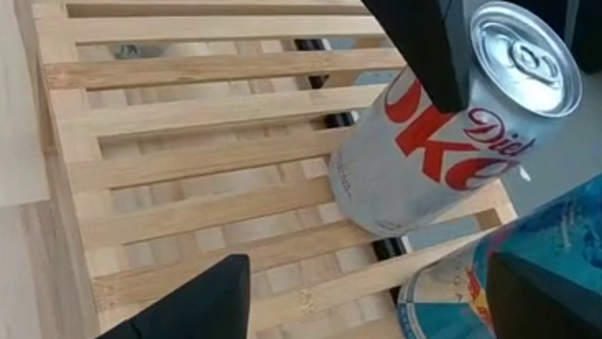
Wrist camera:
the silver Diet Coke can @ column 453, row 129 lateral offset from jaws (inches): 1.5 to the right
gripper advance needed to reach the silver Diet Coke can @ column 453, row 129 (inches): 4.0
